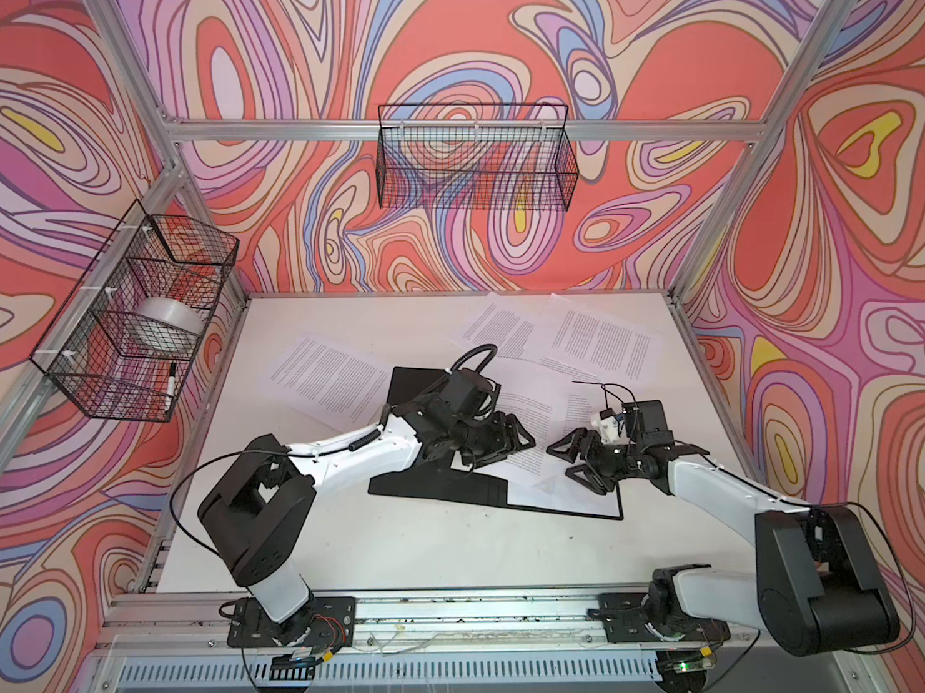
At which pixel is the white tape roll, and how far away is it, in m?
(162, 326), 0.713 m
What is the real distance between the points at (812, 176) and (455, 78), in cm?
68.0
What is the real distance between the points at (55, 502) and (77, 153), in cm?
52.9
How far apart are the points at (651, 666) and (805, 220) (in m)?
0.817
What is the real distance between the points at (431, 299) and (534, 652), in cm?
82.5
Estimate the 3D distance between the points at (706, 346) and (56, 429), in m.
1.347
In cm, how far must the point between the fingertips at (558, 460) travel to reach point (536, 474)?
5.1
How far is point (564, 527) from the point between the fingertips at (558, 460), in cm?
12.2
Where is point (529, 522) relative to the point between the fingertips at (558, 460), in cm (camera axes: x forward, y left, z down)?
-2.8, 6.1, 11.1
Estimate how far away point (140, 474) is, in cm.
85.9
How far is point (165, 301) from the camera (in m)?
0.752
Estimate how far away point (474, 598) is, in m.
0.785
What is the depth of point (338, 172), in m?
1.012
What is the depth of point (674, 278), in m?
1.260
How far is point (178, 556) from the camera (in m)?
0.821
